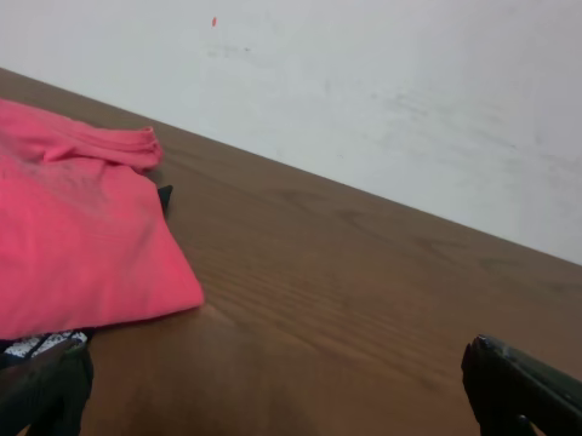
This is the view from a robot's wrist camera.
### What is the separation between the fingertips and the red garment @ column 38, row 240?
The gap is 212 mm.

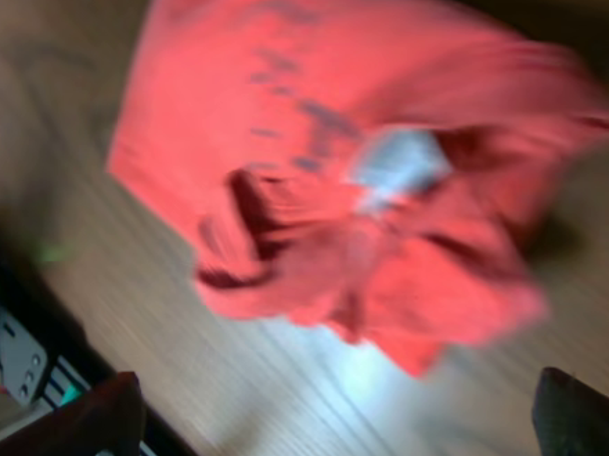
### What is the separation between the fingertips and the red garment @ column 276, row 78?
The gap is 143 mm.

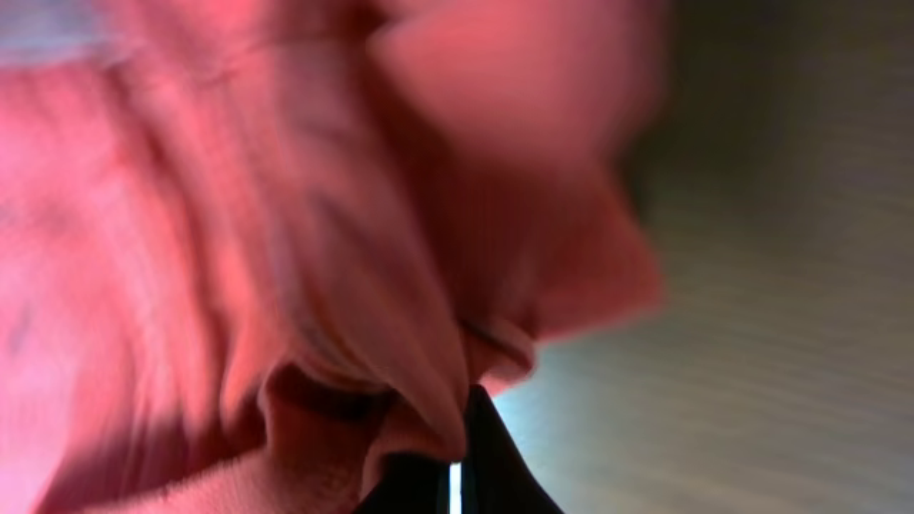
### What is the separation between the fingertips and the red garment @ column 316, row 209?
The gap is 69 mm.

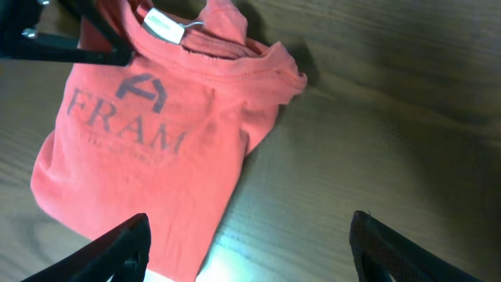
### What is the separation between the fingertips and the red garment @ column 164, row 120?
The gap is 167 mm.

